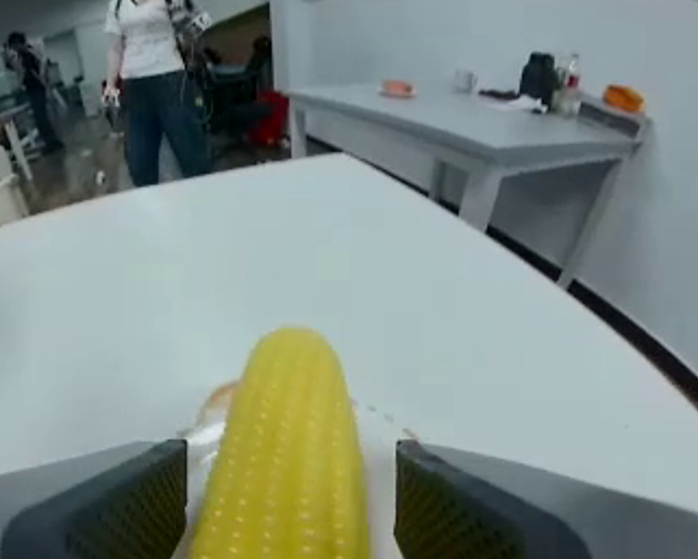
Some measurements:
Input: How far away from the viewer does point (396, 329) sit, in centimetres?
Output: About 21.7 centimetres.
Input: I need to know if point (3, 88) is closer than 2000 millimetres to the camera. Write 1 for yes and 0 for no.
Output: 0
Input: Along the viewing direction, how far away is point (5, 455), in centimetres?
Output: About 10.7 centimetres.
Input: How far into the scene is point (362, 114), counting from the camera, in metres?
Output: About 0.870 metres.
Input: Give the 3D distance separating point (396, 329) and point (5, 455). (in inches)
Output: About 9.9 inches.
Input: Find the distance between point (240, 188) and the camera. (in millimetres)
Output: About 372 millimetres.
